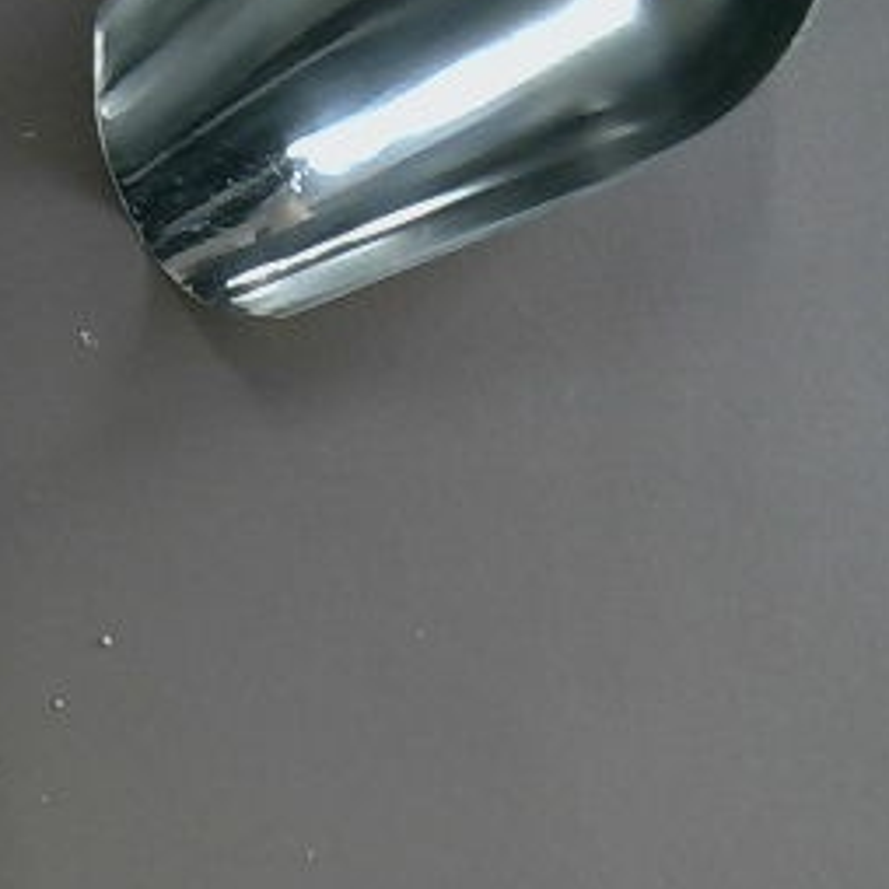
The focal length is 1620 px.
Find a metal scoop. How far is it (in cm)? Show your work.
Position in the image: (453, 43)
Opposite edges: (92, 77), (768, 77)
Apparent size = 768 - 92 = 676 px
True size ~ 13.1 cm
Depth = focal length * true size / apparent size = 1620 * 13.1 / 676 = 31.4 cm
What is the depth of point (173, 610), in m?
0.341
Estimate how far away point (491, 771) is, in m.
0.344
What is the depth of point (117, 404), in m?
0.340
